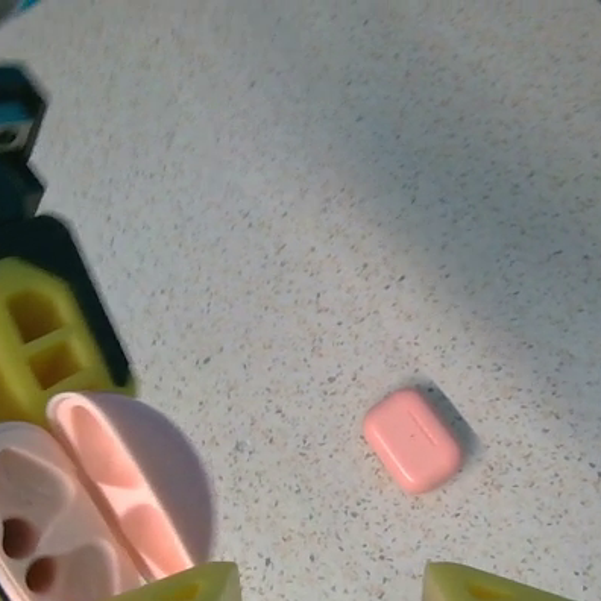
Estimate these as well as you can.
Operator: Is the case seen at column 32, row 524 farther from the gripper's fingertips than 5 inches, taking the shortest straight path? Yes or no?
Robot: No
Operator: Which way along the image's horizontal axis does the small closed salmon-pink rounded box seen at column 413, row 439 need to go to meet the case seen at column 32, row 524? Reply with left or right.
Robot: Left
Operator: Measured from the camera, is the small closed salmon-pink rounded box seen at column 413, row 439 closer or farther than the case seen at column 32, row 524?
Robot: Farther
